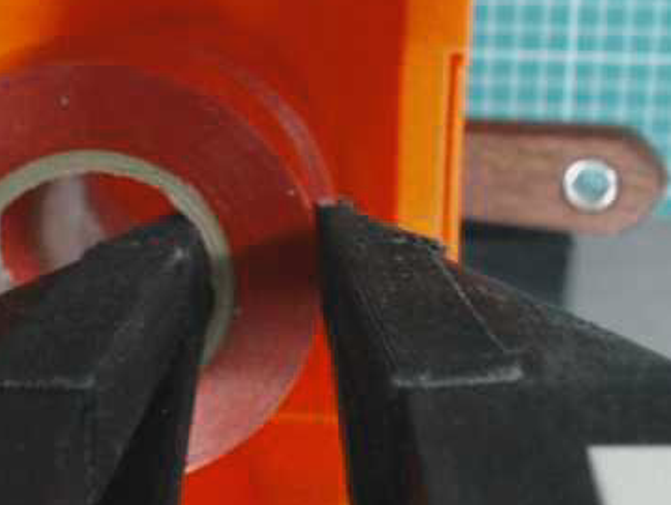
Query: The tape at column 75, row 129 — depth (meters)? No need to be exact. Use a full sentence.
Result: Looking through the camera, the tape at column 75, row 129 is about 0.14 meters away.
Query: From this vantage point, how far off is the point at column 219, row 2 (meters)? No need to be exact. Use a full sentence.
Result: The depth of the point at column 219, row 2 is 0.23 meters.
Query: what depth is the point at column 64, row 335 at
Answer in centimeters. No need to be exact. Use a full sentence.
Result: The z-distance from the camera to the point at column 64, row 335 is 10 centimeters.
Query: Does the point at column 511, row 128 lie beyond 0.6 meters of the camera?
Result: No
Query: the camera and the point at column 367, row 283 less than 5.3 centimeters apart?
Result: No
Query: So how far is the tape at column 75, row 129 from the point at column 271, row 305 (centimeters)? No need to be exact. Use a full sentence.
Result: Taking depth into account, the tape at column 75, row 129 and the point at column 271, row 305 are 3 centimeters apart.
